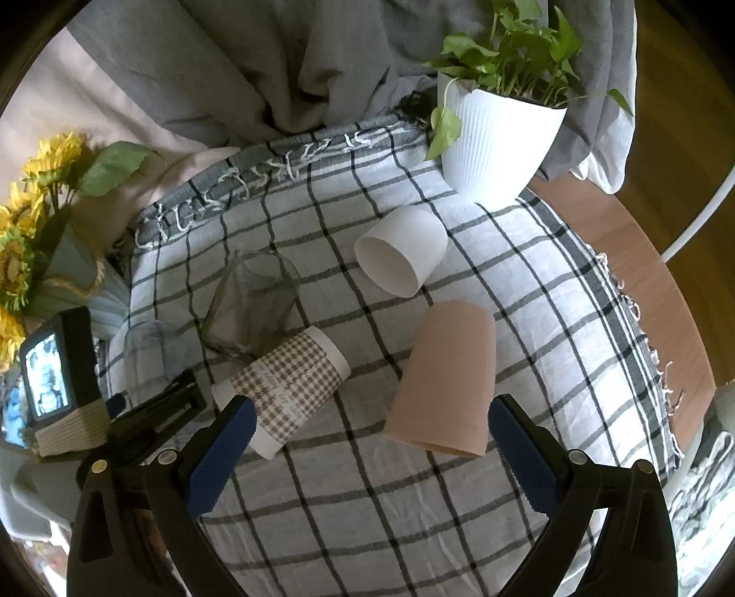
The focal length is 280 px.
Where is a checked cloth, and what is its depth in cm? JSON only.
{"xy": [356, 513], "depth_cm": 19.2}
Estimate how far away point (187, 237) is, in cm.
32.4
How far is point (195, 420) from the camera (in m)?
0.228
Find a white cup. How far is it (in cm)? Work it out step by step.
Pixel: (404, 247)
Edge pixels: (377, 223), (431, 273)
Span in the image = √((431 − 377)² + (273 − 223)²) = 74 px
Real span ≈ 6.0 cm
Depth = focal length × real span ÷ span in the image = 280 × 6.0 ÷ 74 = 22.7 cm
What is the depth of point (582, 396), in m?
0.210
